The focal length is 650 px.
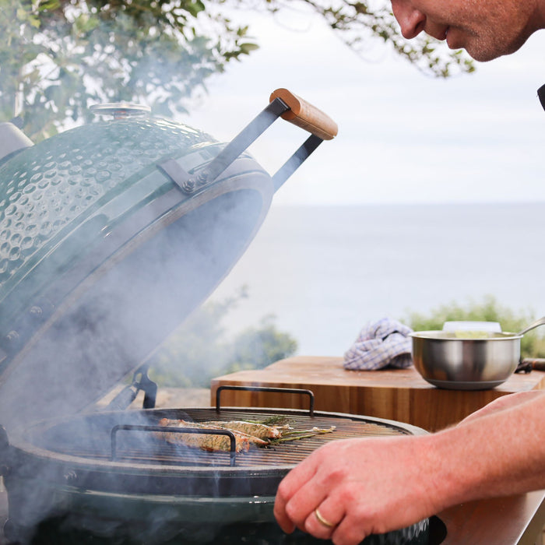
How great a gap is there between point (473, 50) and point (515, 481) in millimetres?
949

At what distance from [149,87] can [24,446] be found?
2.10 m

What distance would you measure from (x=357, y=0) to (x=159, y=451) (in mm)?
3221

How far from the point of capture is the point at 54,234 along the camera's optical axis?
1308 millimetres

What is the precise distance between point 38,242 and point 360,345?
92.1 inches

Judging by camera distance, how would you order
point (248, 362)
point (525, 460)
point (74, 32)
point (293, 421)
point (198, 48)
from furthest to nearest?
point (248, 362)
point (198, 48)
point (74, 32)
point (293, 421)
point (525, 460)

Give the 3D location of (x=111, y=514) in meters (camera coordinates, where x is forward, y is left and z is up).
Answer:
(1.34, 0.33, -0.50)

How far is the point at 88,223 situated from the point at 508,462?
2.91 feet

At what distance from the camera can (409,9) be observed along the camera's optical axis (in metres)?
1.46

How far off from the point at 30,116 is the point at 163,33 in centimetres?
77

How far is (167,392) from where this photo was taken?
586 centimetres

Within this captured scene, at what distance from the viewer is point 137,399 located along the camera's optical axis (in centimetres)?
531

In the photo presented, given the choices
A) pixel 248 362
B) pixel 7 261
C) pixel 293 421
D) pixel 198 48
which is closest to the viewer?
pixel 7 261

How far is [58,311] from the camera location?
4.15 feet

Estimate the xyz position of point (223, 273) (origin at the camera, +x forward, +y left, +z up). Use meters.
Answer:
(1.92, 0.14, 0.00)

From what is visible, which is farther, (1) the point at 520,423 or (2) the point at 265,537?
(2) the point at 265,537

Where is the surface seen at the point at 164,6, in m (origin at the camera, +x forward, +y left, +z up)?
(3.20, 0.53, 1.31)

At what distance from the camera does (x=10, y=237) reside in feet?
4.41

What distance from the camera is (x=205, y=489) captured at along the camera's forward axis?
4.28ft

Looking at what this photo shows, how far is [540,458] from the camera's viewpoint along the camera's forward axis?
1035mm

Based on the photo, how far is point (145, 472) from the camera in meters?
1.31

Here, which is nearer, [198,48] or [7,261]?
[7,261]

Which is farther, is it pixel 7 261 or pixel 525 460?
pixel 7 261
